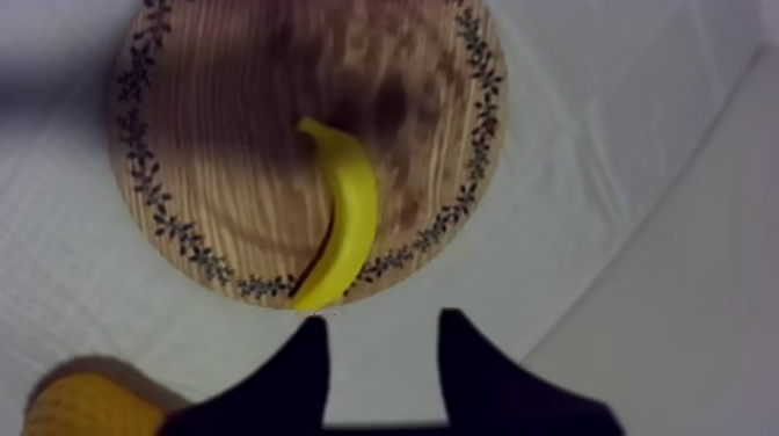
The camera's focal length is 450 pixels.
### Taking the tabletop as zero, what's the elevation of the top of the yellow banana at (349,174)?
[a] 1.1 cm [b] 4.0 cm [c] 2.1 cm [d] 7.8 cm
b

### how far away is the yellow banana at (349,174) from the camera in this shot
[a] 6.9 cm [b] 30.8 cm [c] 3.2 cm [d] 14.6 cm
b

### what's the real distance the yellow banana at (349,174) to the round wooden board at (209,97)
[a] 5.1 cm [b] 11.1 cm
b

